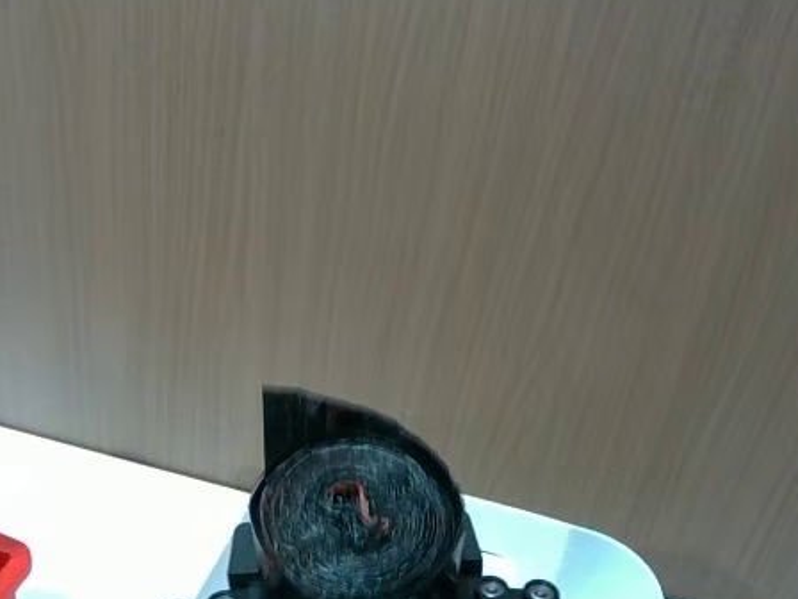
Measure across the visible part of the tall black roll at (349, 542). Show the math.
Physical size ≈ 3.7 cm
Edges: (259, 542), (460, 542)
Size in pixels = 460 - 259 = 201 px
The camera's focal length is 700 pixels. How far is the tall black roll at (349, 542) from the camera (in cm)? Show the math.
Distance = focal length * physical size / size in pixels = 700 * 3.7 / 201 = 12.9 cm
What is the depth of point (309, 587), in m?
0.122
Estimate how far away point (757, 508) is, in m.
0.418
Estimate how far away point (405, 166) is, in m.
0.384
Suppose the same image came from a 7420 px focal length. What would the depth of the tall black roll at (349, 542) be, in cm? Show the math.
Distance = focal length * physical size / size in pixels = 7420 * 3.7 / 201 = 136.6 cm
